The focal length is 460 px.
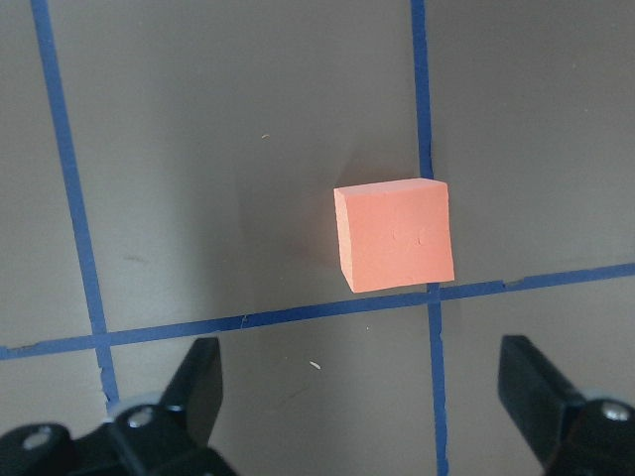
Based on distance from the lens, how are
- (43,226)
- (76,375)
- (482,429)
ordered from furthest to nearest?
(482,429)
(76,375)
(43,226)

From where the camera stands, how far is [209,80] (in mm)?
304

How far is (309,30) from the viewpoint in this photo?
304mm

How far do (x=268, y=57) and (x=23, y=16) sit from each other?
15.3cm

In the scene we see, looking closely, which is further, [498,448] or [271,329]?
[498,448]

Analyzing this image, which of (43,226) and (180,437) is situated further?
(43,226)

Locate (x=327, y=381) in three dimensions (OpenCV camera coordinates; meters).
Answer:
(0.002, 0.109, 0.350)

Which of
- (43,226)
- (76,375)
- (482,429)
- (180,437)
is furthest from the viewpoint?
(482,429)

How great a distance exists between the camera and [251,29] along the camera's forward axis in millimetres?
300

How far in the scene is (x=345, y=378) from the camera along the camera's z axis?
35.1 centimetres

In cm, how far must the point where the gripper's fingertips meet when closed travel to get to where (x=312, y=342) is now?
19.0

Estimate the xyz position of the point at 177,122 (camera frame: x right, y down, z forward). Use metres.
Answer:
(-0.098, -0.075, 0.306)

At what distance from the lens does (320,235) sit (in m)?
0.33

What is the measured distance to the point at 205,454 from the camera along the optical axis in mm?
82

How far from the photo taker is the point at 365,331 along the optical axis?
1.135 feet

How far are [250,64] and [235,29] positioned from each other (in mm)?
24

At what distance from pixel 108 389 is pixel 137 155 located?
0.556ft

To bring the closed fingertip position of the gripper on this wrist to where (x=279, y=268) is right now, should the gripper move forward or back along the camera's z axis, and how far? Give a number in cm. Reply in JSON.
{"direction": "forward", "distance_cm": 17.2}

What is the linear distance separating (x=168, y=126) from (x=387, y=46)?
0.510ft

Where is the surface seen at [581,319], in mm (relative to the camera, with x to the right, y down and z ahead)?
(201, 65, 363)

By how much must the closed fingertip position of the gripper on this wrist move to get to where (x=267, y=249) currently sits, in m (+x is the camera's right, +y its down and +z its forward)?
(-0.052, -0.029, 0.168)

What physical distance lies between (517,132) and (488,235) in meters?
0.08

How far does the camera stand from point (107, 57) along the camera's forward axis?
295 mm

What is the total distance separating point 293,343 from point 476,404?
0.509 ft

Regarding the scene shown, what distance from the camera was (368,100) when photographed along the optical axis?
31.6cm

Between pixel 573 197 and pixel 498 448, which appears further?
pixel 498 448

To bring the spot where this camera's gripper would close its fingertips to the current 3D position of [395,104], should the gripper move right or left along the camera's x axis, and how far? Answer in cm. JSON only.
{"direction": "right", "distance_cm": 3.6}
